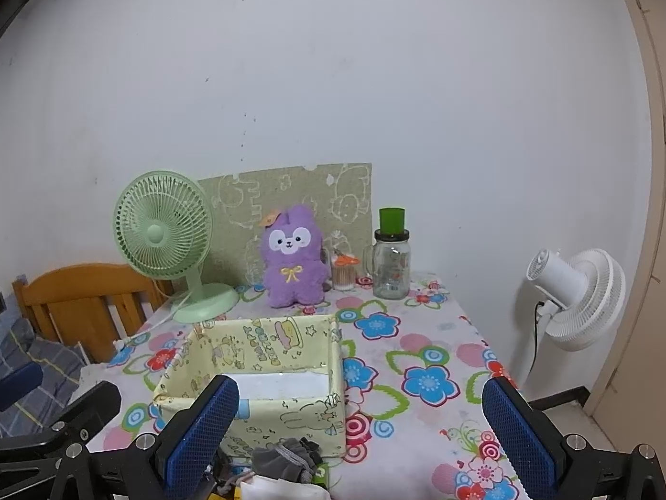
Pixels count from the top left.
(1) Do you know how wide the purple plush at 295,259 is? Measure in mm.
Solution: around 128mm
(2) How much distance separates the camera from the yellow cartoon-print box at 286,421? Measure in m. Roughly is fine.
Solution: around 0.25m
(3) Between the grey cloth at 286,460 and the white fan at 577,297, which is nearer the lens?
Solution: the grey cloth
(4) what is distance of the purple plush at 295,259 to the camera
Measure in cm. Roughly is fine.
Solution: around 59cm
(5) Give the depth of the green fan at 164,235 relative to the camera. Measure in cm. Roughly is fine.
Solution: around 43cm
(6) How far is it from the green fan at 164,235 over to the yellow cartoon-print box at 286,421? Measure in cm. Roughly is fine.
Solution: around 40cm
